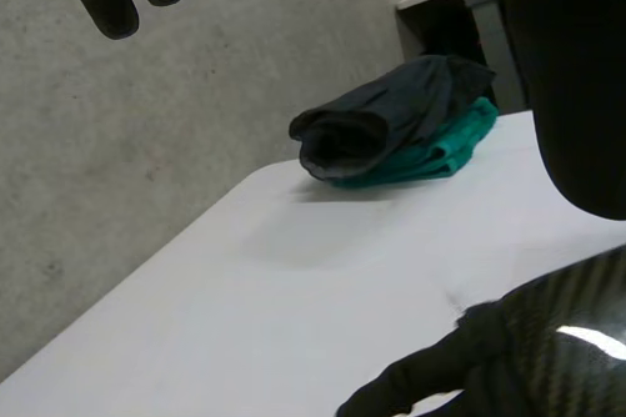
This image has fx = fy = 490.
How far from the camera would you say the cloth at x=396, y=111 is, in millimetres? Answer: approx. 554 millimetres
